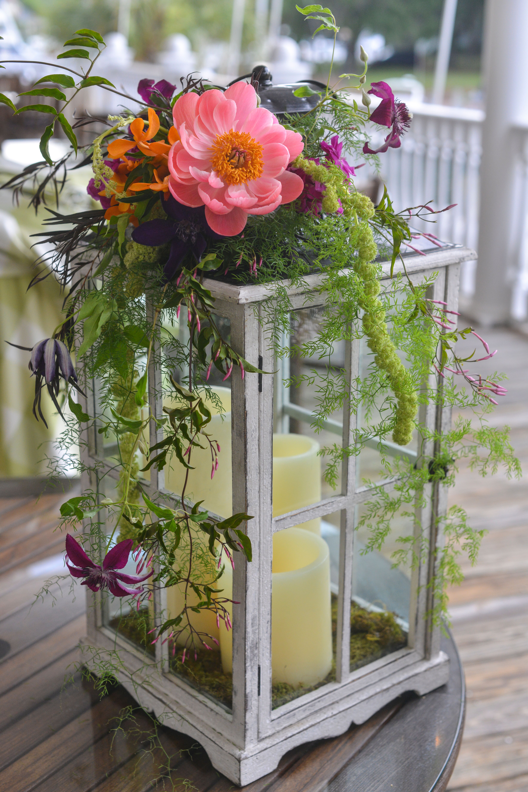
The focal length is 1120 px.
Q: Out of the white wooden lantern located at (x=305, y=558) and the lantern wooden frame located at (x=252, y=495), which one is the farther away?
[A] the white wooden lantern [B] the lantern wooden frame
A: A
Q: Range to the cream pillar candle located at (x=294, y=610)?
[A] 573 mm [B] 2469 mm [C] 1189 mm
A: C
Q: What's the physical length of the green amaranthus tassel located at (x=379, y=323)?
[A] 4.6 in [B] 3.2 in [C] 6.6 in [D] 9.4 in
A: D
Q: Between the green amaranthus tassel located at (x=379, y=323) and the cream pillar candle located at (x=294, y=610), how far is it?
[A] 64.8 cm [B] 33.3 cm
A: B
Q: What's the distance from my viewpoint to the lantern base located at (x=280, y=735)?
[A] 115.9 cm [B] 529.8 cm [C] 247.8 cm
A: A
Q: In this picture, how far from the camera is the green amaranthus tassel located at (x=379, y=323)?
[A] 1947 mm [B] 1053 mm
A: B
